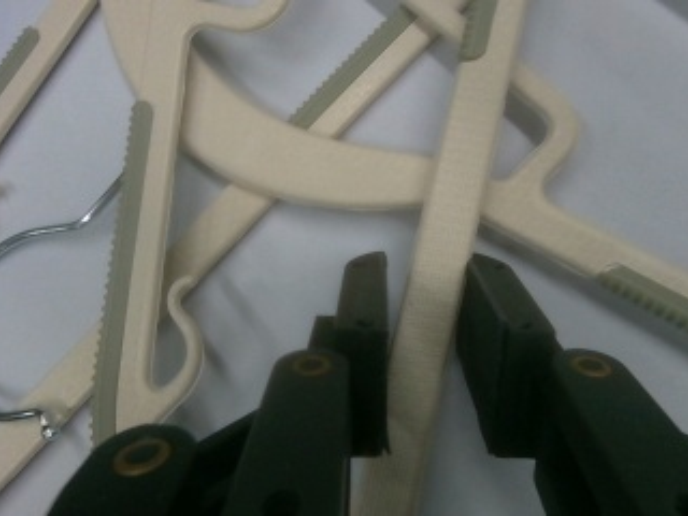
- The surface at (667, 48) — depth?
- 11.2 cm.
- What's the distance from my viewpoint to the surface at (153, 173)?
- 11.6 cm.
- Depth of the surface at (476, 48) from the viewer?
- 11.1 cm.
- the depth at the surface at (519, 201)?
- 10.8 cm.
